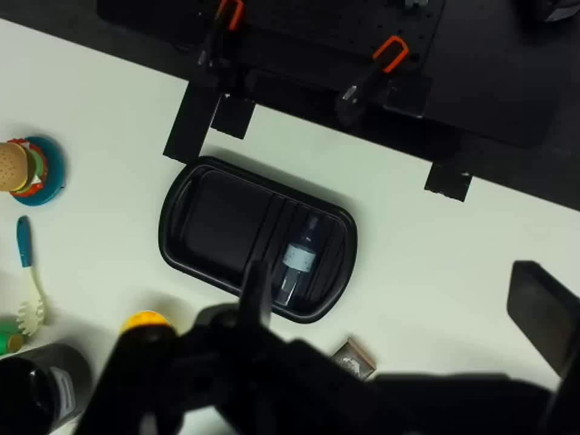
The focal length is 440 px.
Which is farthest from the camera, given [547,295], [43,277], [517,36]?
[43,277]

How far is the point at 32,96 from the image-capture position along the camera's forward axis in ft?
2.141

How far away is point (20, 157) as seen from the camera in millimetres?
597

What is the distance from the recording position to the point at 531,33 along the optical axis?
510 mm

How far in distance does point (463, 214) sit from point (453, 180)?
0.044m

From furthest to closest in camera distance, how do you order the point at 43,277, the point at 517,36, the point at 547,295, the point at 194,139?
the point at 43,277
the point at 194,139
the point at 517,36
the point at 547,295

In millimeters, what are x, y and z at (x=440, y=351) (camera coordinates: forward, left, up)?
(544, -187, -167)

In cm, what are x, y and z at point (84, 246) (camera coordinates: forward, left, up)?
(63.7, 29.0, -4.1)

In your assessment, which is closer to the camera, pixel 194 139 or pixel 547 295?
pixel 547 295

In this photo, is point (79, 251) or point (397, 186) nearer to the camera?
point (397, 186)

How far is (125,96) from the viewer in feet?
2.052

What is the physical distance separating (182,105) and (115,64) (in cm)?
11.6

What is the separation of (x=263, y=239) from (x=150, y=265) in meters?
0.164

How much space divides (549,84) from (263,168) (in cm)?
35.6

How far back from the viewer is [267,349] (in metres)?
0.097

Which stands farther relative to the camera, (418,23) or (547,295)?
(418,23)

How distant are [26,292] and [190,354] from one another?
655mm

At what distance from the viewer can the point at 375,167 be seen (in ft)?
1.837

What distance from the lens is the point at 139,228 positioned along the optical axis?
62.0cm

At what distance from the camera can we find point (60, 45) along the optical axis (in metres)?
0.644

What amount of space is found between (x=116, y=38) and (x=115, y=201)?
1.006 meters

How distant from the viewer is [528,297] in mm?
145

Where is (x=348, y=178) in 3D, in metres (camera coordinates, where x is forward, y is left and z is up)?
(0.566, -0.076, 0.050)
